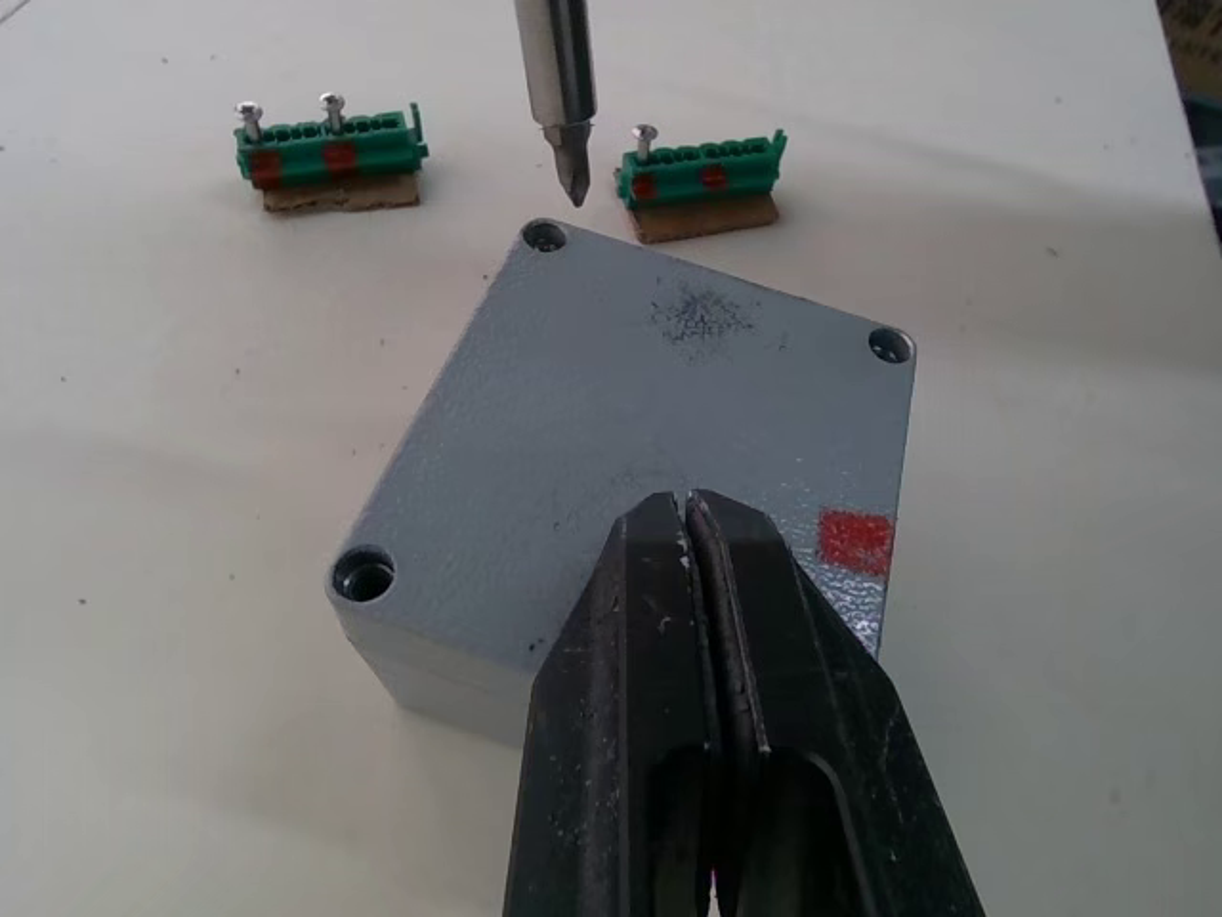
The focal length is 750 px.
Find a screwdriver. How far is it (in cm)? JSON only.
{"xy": [566, 42], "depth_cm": 10.1}
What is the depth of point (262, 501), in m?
0.158
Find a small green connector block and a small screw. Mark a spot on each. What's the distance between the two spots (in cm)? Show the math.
Small green connector block: pixel (375, 144), depth ≈ 20.1 cm
Small screw: pixel (642, 132), depth ≈ 20.0 cm
Gap in the image plane ≈ 7.2 cm
Depth gap = 20.1 - 20.0 = 0.1 cm
Distance = √(gap in the image plane² + depth gap²) = √(7.2² + 0.1²) = 7.2 cm
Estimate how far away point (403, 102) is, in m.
0.231
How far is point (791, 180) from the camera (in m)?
0.232
